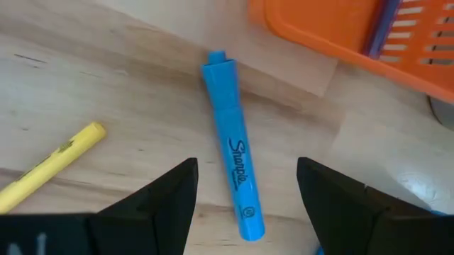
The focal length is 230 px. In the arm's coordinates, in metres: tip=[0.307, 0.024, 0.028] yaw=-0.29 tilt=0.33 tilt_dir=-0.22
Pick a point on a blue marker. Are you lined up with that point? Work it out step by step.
Blue marker: pixel (235, 182)
Where the gripper would land: (234, 152)
Offset right in the picture ~ 0.001 m
Offset up in the picture ~ -0.021 m
Picture right, in the arm's axes = (cos(yaw), sin(yaw)) = (cos(-0.29), sin(-0.29)) = (0.958, -0.286)
Picture up, in the arm's axes = (-sin(yaw), cos(yaw)) = (0.286, 0.958)
Move = offset right * picture right + offset up * picture up = 0.001 * (0.958, -0.286) + (-0.021) * (0.286, 0.958) = (-0.005, -0.020) m
New position = tip + move = (0.307, 0.024) + (-0.005, -0.020) = (0.302, 0.004) m
Distance to move = sqrt((-0.005)**2 + (-0.020)**2) = 0.021 m
Lined up (within 0.02 m)? 0.021 >= 0.02, so no
